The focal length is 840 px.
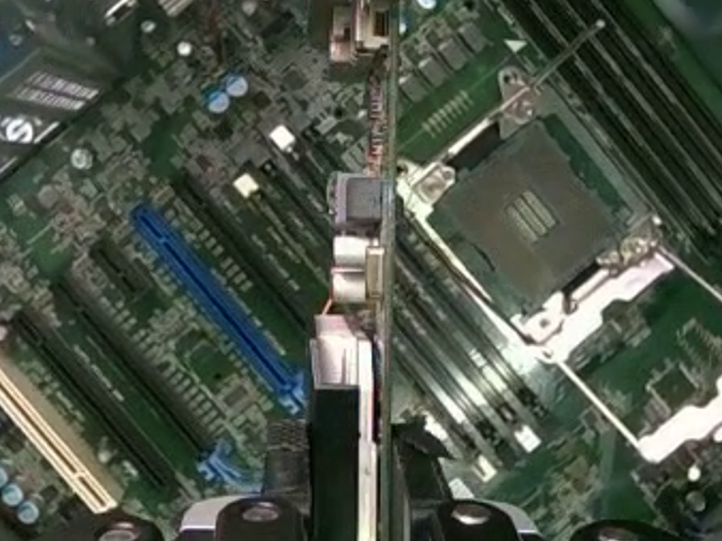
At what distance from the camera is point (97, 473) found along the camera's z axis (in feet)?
1.059

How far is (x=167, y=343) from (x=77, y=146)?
0.276ft

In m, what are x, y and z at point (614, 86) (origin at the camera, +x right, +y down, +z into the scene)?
(0.099, -0.072, 0.329)

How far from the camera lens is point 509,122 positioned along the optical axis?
0.329 meters

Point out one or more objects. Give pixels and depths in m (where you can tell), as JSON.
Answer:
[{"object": "green motherboard", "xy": [191, 289], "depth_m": 0.318}, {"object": "thin flat gpu", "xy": [355, 225]}]

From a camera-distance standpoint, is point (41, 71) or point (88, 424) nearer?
point (41, 71)

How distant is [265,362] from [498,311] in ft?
0.304

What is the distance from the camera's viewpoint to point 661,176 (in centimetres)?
33.5

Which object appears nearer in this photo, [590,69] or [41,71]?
[41,71]

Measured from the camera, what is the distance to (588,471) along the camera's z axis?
0.352 metres

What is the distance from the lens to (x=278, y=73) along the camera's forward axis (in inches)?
12.58

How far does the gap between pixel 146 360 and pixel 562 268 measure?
16.7 centimetres

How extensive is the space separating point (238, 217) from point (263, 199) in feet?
0.044

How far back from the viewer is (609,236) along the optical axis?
33.7 cm

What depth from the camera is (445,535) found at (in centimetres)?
10.6

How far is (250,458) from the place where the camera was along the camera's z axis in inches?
13.30

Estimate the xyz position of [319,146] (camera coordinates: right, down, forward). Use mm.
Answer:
(-16, -48, 319)

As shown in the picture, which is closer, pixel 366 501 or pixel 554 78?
pixel 366 501
